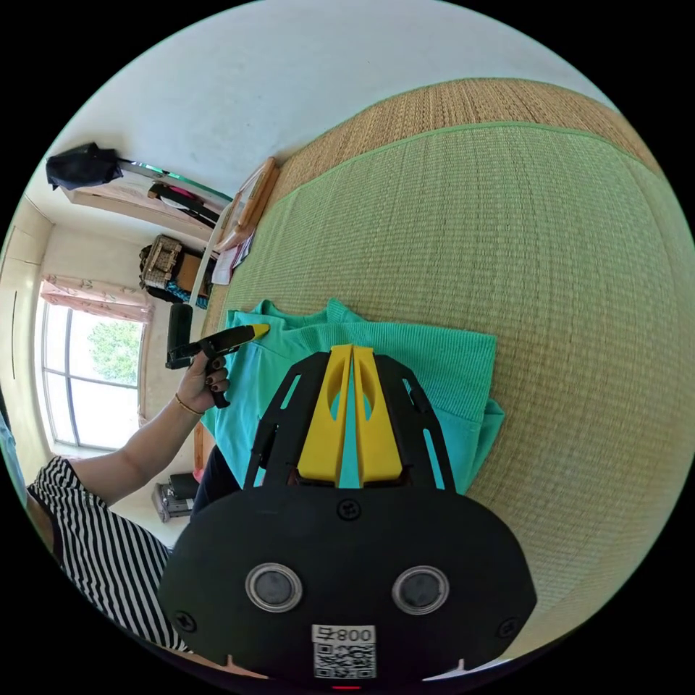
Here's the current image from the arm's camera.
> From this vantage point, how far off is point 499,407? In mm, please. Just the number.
156
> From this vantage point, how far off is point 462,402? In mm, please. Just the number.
161
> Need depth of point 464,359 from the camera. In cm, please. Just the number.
16.2
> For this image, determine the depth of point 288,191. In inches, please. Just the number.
21.5
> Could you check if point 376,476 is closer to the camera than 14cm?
Yes.
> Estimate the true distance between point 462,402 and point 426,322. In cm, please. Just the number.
10.6
